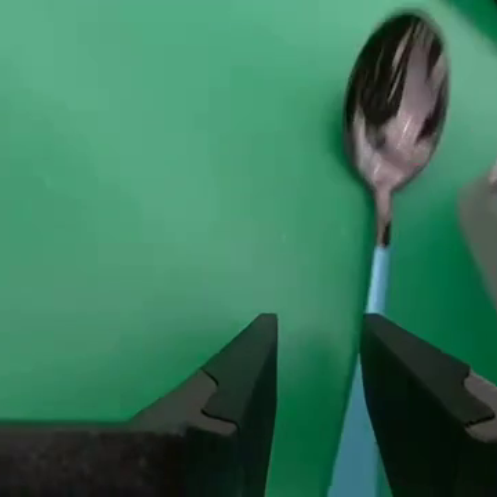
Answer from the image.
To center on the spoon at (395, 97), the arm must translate right.
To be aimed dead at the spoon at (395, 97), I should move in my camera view up.
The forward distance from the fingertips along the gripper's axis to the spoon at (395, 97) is 0.037 meters.
